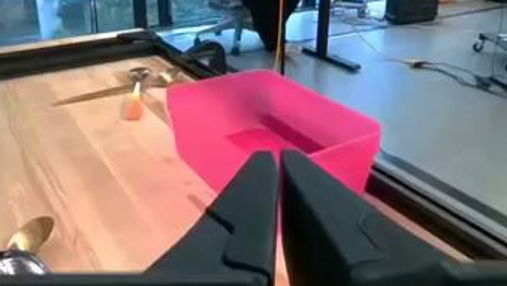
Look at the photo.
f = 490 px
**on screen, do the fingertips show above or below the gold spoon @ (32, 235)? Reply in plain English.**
In the picture, the fingertips are above the gold spoon @ (32, 235).

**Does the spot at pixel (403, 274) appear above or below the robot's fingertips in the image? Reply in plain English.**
In the image, the spot at pixel (403, 274) is below the robot's fingertips.

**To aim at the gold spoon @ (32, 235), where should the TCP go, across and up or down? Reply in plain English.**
Move 161 mm to the left and 176 mm down to align with the gold spoon @ (32, 235).

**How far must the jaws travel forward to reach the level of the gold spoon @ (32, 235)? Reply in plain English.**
203 mm.

